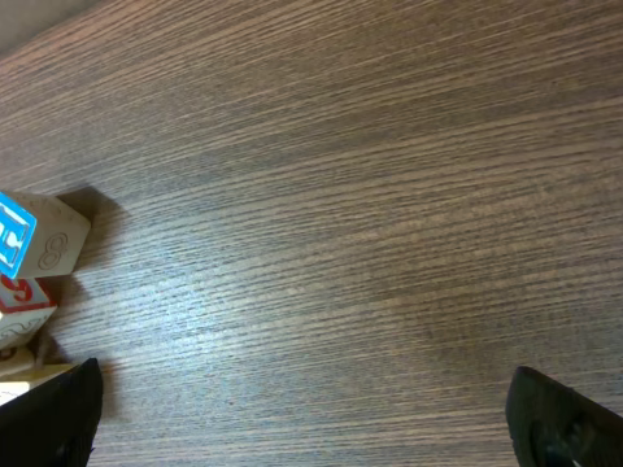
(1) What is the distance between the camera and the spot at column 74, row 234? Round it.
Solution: 0.20 m
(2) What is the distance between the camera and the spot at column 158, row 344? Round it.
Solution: 0.19 m
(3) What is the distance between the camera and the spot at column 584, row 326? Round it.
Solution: 0.14 m
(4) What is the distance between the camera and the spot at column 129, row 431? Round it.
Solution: 0.19 m
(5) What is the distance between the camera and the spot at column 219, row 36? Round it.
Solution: 0.18 m
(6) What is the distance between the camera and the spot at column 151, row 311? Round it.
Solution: 0.19 m
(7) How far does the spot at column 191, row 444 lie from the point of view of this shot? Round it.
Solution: 0.18 m
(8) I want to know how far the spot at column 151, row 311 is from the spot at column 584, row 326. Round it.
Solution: 0.17 m
